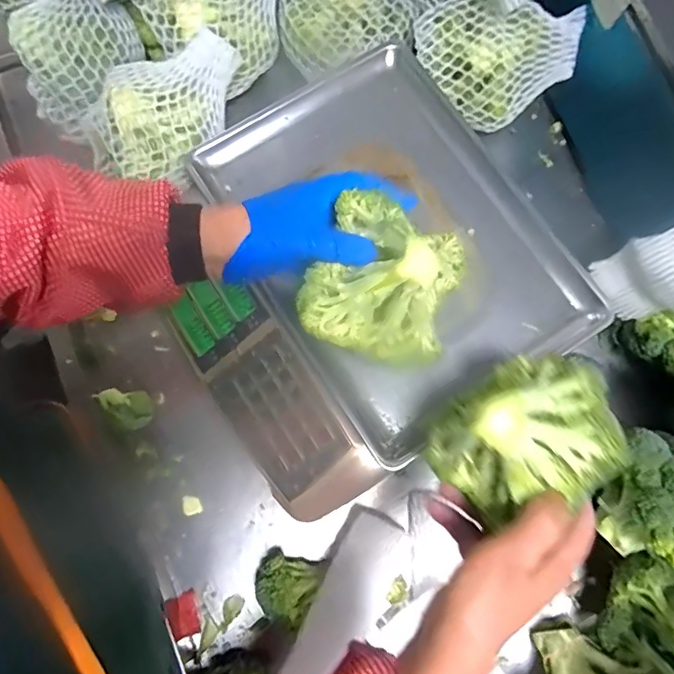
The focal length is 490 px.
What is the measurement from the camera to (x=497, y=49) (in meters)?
0.496

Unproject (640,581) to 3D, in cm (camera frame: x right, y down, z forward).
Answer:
(25.8, 20.8, 41.8)

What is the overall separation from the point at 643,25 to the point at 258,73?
408 millimetres

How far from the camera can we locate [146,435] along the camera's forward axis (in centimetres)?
51.1

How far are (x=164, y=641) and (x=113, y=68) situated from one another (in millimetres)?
563

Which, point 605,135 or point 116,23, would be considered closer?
point 116,23

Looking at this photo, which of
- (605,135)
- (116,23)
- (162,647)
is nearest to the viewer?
(162,647)

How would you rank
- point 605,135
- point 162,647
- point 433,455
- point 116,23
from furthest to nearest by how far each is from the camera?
point 605,135, point 116,23, point 162,647, point 433,455

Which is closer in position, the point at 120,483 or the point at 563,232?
the point at 120,483

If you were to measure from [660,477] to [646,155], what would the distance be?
1.174 ft

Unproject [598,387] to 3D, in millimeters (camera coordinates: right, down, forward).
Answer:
(170, 33, 320)

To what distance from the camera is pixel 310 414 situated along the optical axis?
1.487 feet

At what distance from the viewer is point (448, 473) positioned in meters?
0.334

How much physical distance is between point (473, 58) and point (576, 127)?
0.159m

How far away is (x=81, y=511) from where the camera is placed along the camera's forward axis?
18.60 inches

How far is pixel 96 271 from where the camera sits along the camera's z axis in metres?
0.316

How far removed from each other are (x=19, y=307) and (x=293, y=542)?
33.3 centimetres

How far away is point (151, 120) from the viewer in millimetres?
473

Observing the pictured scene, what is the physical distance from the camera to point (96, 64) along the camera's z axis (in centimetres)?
50.3

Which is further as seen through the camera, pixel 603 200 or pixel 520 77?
pixel 603 200

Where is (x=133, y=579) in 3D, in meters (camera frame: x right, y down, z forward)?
(-0.193, 0.231, 0.467)

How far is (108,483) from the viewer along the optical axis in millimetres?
488

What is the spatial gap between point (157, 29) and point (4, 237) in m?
0.340
